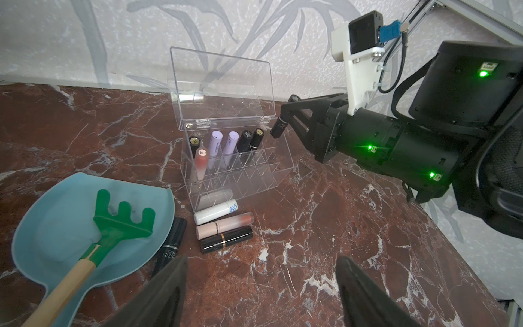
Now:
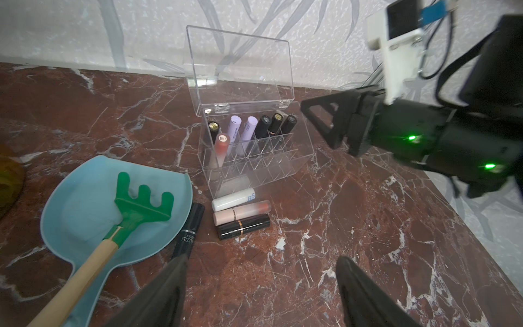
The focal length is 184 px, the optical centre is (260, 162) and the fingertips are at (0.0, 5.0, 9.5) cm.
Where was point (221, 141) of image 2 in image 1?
[200, 155]
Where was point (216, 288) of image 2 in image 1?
[198, 303]
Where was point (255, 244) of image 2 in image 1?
[238, 257]
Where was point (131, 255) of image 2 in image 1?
[110, 273]
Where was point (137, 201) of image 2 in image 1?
[117, 218]
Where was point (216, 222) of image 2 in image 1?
[198, 236]
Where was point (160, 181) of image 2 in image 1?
[141, 196]
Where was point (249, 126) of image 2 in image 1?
[230, 141]
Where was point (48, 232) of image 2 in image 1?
[19, 255]
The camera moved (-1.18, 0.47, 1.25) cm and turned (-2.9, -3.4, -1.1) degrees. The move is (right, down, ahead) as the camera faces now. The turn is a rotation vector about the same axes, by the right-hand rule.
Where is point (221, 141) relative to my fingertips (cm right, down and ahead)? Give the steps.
Match in image 1: (200, 155)
Lens distortion: small
Without the rotation = (200, 155) rotated by (2.9, 3.4, 1.1) degrees = (212, 145)
Parallax in x = 212 − 221 = -9 px, too small to triangulate
Estimated depth ≈ 23.9 cm
Right of the camera = (x − centre x) × depth ÷ focal length = (221 − 260) × 23.9 ÷ 184 = -5.1 cm
Down from the camera = (y − centre y) × depth ÷ focal length = (141 − 162) × 23.9 ÷ 184 = -2.7 cm
From the fingertips = (right, down, depth) − fingertips = (-5.1, -2.7, 23.9) − (0.0, 5.0, 9.5) = (-5.1, -7.7, 14.4) cm
Between the fingers? no
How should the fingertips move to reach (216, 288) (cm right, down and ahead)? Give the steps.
Match in image 1: (198, 303)
Lens distortion: small
Without the rotation = (198, 303) rotated by (2.9, 3.4, 1.1) degrees = (209, 285)
Parallax in x = 209 − 216 = -7 px, too small to triangulate
Estimated depth ≈ 23.2 cm
Right of the camera ≈ -5.6 cm
Down from the camera ≈ 15.0 cm
From the fingertips = (right, down, depth) − fingertips = (-5.6, 15.0, 23.2) − (0.0, 5.0, 9.5) = (-5.6, 10.0, 13.7) cm
Between the fingers? no
